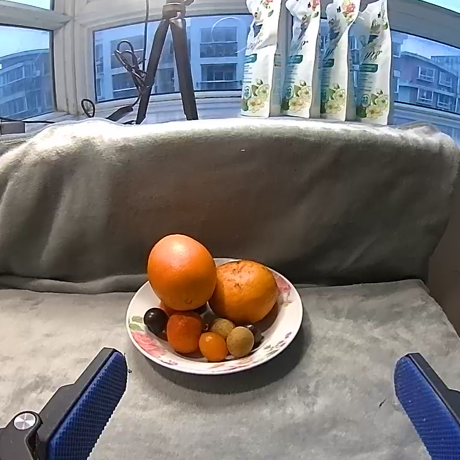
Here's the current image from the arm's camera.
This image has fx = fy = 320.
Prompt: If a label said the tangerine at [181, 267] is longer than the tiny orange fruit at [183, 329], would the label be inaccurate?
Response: No

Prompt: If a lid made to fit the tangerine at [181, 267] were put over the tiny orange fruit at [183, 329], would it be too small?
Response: No

